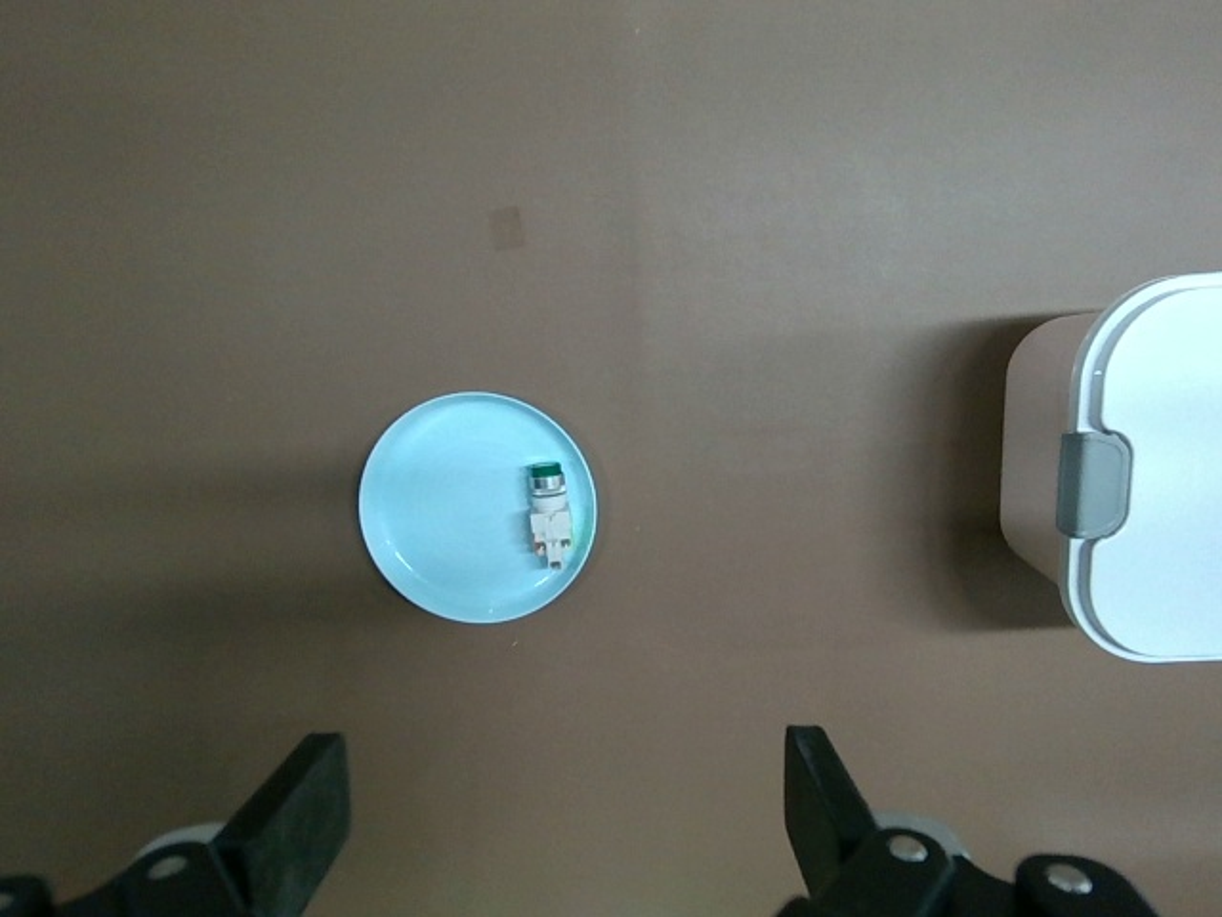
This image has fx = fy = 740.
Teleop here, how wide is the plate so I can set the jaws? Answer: 0.186 m
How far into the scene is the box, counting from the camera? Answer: 0.438 m
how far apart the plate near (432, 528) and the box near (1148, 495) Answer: 0.489 m
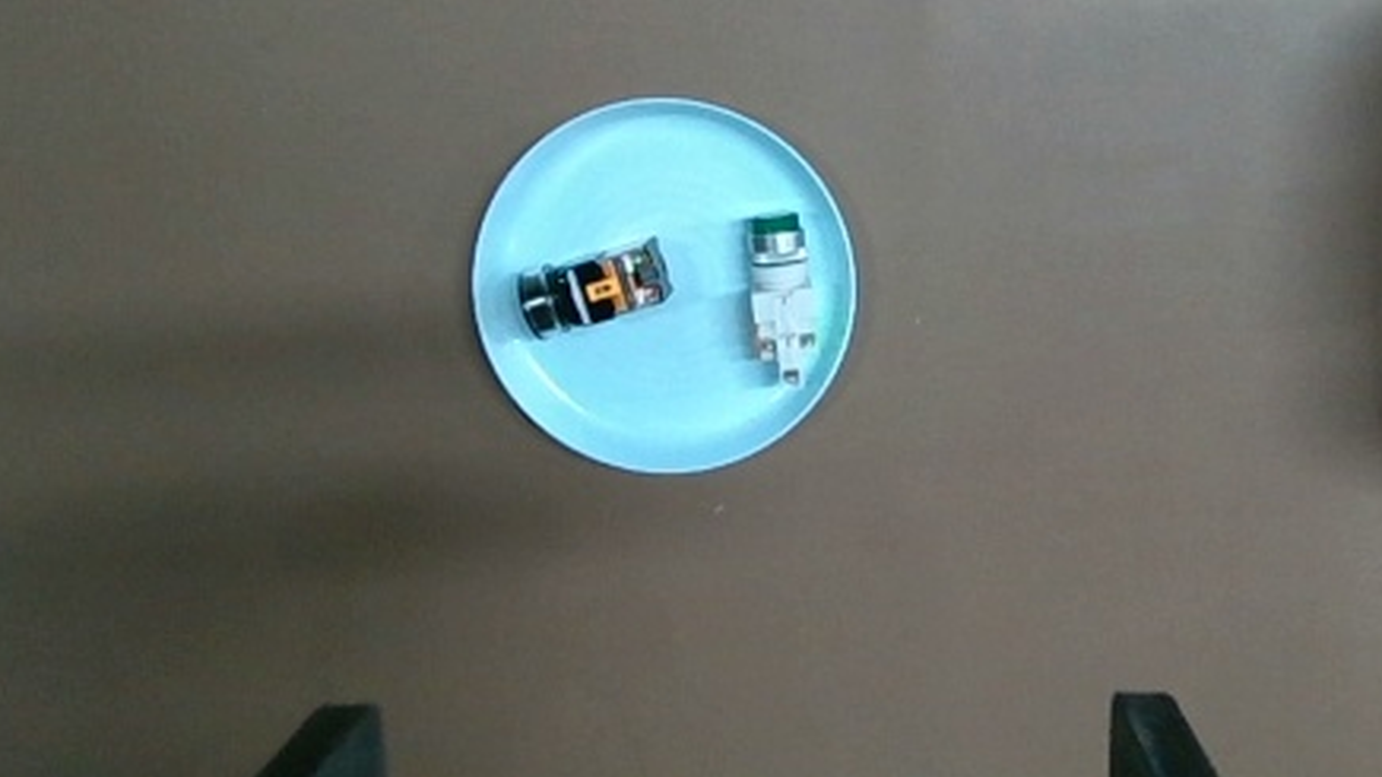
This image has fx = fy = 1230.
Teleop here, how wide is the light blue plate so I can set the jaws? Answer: 0.186 m
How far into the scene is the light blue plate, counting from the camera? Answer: 0.615 m
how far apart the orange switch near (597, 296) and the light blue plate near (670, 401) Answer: 0.070 m
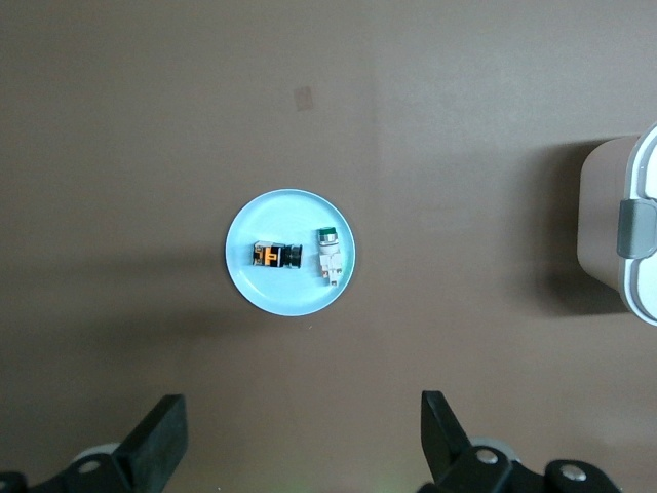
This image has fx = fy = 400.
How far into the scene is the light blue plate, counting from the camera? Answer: 0.566 m
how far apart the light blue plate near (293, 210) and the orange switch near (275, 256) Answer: 0.071 m
